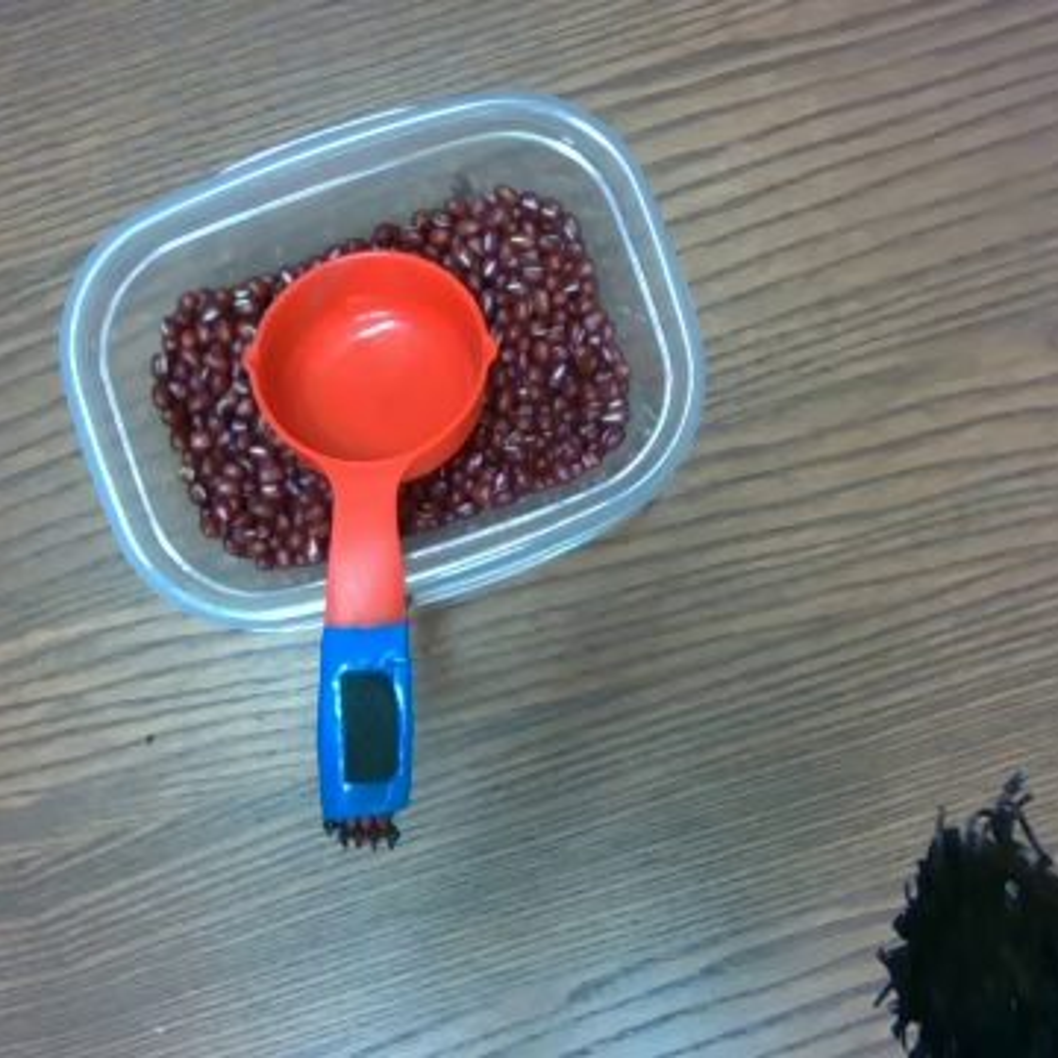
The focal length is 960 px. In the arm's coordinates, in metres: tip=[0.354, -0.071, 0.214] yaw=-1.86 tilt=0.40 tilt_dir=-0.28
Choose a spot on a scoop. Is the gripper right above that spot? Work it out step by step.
Scoop: at (368, 362)
Going straight down, the gripper lands at: (462, 614)
Error right in the picture ≈ -0.027 m
Error up in the picture ≈ 0.077 m
Picture right, in the arm's axes = (cos(yaw), sin(yaw)) = (cos(-1.86), sin(-1.86)) = (-0.285, -0.958)
Picture up, in the arm's axes = (-sin(yaw), cos(yaw)) = (0.958, -0.285)
Move = error right × picture right + error up × picture up = -0.027 × (-0.285, -0.958) + 0.077 × (0.958, -0.285) = (0.081, 0.004) m
New position = tip + move = (0.354, -0.071) + (0.081, 0.004) = (0.435, -0.067) m
Distance to move = √(0.081² + 0.004²) = 0.081 m
Lined up (within 0.02 m)? 0.081 ≥ 0.02, so no
